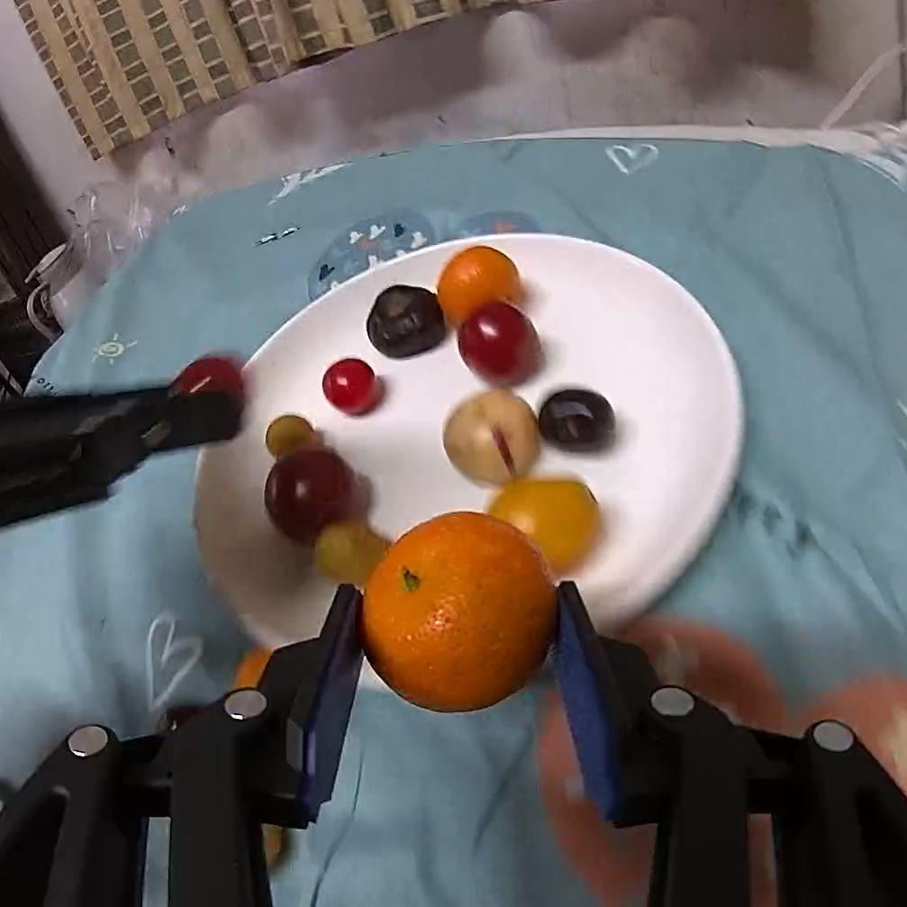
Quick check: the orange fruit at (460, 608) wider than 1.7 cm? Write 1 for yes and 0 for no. 1
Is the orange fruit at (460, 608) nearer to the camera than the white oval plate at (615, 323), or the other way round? orange fruit
